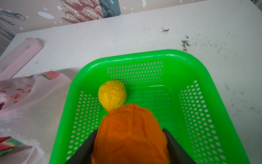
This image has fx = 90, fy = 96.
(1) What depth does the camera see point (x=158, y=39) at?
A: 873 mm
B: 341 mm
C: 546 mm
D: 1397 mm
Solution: B
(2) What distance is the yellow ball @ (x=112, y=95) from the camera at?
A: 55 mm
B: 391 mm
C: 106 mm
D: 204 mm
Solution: D
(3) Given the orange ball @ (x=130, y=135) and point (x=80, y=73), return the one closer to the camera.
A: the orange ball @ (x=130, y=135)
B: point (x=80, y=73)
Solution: A
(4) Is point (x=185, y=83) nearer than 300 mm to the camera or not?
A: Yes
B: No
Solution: A
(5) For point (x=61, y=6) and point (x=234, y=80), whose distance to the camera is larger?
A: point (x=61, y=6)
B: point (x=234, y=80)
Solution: A
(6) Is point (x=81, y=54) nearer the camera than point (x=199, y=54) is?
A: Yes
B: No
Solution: B
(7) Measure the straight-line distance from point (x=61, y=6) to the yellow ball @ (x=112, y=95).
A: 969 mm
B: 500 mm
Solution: B
